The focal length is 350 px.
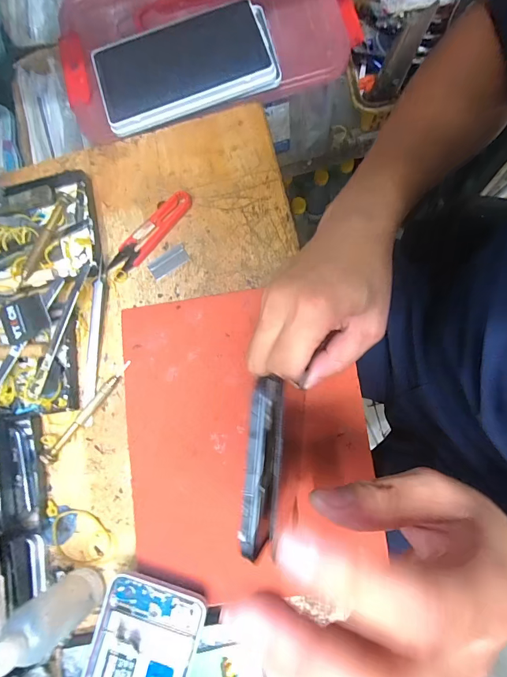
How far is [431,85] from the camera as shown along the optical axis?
0.276m

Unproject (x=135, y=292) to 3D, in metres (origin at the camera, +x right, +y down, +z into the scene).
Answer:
(-0.109, -0.041, 0.339)

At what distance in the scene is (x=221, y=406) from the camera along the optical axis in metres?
0.305

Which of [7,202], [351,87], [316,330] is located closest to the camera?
[316,330]

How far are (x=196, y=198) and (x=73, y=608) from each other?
0.355 meters

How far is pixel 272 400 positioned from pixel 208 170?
0.278 meters

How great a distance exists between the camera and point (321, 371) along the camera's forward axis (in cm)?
24.8

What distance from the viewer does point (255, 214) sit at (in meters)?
0.339

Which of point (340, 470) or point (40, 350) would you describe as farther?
point (40, 350)

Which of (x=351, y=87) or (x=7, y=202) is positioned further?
(x=351, y=87)

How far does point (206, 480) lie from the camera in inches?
11.58

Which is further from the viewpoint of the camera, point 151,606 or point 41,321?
point 41,321

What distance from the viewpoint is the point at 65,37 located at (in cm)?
43.4

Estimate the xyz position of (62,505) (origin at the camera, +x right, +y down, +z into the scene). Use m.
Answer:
(-0.166, 0.147, 0.307)

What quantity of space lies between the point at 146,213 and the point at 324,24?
11.43 inches

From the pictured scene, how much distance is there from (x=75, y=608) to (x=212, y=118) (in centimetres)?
43.9

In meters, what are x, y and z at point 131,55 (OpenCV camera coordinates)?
(-0.128, -0.299, 0.400)

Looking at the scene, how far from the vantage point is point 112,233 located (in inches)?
13.93

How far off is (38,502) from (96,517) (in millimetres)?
52

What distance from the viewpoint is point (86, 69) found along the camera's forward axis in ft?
1.409

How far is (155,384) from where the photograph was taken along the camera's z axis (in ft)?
1.023

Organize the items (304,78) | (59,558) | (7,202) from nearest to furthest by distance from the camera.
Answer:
(59,558) → (7,202) → (304,78)

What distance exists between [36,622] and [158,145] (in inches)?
15.97
